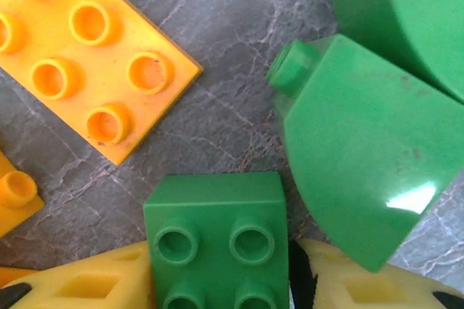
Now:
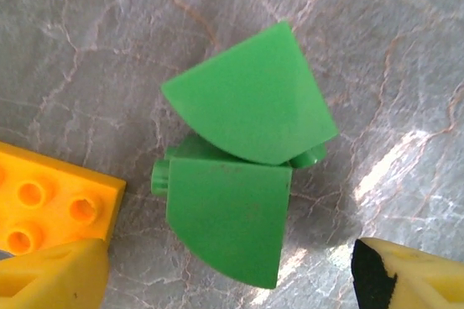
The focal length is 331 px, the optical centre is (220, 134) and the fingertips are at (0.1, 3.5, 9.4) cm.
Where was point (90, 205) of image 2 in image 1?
[160, 71]
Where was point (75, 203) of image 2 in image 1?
[141, 61]
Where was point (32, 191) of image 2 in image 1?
[92, 21]
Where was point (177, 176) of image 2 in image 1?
[333, 66]
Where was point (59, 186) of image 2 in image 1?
[126, 32]
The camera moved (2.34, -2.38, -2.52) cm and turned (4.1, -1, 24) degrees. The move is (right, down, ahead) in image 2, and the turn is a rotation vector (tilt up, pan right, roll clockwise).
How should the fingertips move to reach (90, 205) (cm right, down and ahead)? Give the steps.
Match in image 1: (160, 71)
Lens distortion: small
Corrected for the turn = (160, 71) rotated by (-4.1, 1, -24) degrees = (151, 123)
Parallax in y = 123 - 205 = -82 px
Pixels from centre = 123 - 134 = -11 px
Depth = (focal length * move down - pixels from centre * move ahead) / parallax = (331 * (-2.38) - (-11) * (-2.52)) / (-82) = (-787.78 - 27.72) / (-82) = -815.5 / (-82) = 9.9 cm
Right of the camera = (x - centre x) * depth / focal length = (90 - 220) * 9.9 / 331 = -3.9 cm
Down from the camera = (y - centre y) * depth / focal length = (205 - 134) * 9.9 / 331 = 2.1 cm
Offset = (right, down, depth) - fingertips = (-3.9, 2.1, 9.9) - (0.1, 3.5, 9.4) = (-4.0, -1.4, 0.5) cm
Between the fingers? maybe
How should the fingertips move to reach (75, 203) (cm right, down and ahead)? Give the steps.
Match in image 1: (141, 61)
Lens distortion: small
Corrected for the turn = (141, 61) rotated by (-4.1, 1, -24) degrees = (130, 122)
Parallax in y = 122 - 203 = -81 px
Pixels from centre = 122 - 134 = -12 px
Depth = (focal length * move down - pixels from centre * move ahead) / parallax = (331 * (-2.38) - (-12) * (-2.52)) / (-81) = (-787.78 - 30.24) / (-81) = -818.02 / (-81) = 10.1 cm
Right of the camera = (x - centre x) * depth / focal length = (75 - 220) * 10.1 / 331 = -4.4 cm
Down from the camera = (y - centre y) * depth / focal length = (203 - 134) * 10.1 / 331 = 2.1 cm
Offset = (right, down, depth) - fingertips = (-4.4, 2.1, 10.1) - (0.1, 3.5, 9.4) = (-4.5, -1.4, 0.7) cm
Between the fingers? maybe
